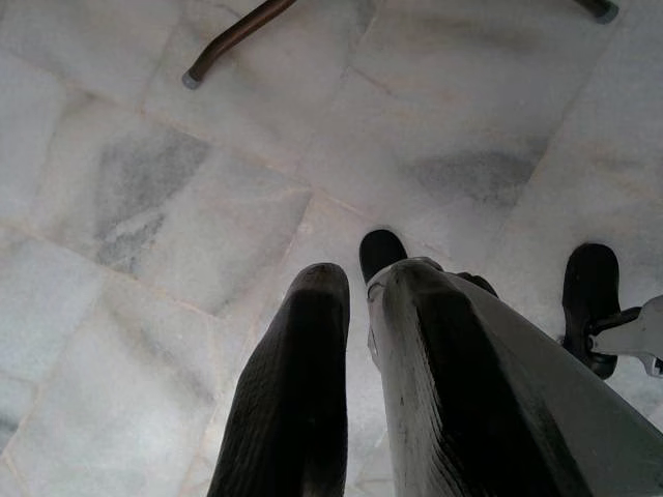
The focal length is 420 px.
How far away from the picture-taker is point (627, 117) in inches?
24.43

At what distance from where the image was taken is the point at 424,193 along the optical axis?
2.116 feet

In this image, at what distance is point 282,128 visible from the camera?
0.66m

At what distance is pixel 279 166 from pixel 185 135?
0.532 ft

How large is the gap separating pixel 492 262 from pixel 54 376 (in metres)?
0.73

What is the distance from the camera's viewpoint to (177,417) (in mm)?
678

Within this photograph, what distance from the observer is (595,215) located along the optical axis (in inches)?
24.43

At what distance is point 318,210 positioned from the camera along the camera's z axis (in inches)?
25.86

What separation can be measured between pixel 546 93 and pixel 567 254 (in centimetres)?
24.2

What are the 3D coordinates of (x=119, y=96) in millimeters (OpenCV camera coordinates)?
(-356, -246, 691)

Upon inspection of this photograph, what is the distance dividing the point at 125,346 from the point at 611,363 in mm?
740

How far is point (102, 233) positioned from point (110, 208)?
0.04 m

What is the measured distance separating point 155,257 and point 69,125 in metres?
0.27

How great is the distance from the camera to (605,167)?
2.039ft

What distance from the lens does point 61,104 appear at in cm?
70.2

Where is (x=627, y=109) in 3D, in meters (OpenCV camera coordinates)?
(0.427, -0.202, 0.621)

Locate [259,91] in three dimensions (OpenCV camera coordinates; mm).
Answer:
(-121, -244, 666)

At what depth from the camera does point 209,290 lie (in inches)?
26.55
